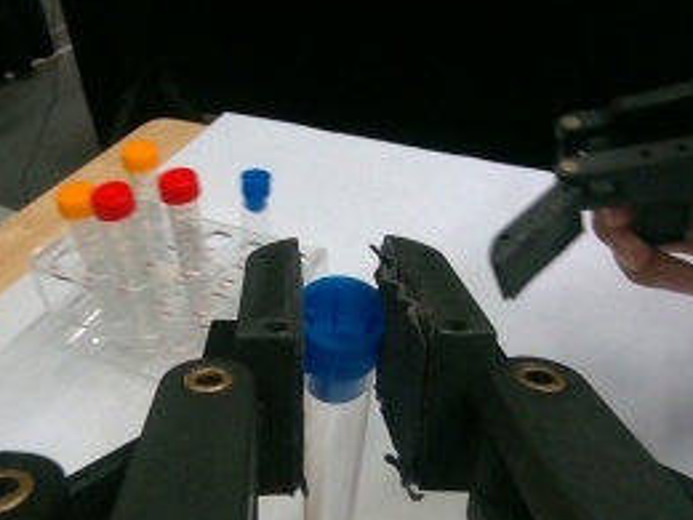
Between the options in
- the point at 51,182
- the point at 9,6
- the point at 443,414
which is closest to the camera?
the point at 443,414

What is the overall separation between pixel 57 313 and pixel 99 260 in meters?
0.07

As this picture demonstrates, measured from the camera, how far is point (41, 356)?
1.157 feet

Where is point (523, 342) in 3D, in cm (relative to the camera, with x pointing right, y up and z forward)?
(11.1, -5.3, 37.9)

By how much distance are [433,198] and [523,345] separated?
172 millimetres

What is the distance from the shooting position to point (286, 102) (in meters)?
1.25

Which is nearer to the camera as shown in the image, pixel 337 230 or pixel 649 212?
pixel 649 212

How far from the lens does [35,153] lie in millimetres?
1802

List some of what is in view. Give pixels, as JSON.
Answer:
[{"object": "clear tube", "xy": [334, 412]}]

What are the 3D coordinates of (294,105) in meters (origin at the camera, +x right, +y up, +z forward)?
(-0.115, 0.331, 1.243)

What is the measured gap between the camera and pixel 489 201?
50.3cm

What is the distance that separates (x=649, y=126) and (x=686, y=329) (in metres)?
0.22

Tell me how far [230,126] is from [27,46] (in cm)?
218.0

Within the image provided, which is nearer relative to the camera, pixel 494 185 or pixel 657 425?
pixel 657 425

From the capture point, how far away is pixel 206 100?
4.731 feet

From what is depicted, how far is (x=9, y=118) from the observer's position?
2002mm

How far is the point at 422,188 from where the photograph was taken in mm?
519

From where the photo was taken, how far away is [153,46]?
1.43 meters
